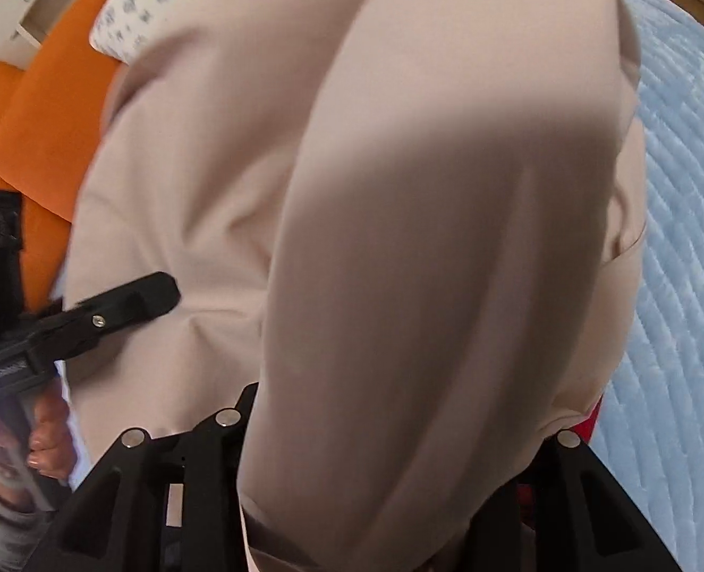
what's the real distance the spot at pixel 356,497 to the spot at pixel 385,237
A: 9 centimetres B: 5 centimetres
B
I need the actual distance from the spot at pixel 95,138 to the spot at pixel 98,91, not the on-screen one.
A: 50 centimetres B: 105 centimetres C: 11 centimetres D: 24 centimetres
C
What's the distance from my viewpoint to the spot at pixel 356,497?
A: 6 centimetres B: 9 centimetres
A
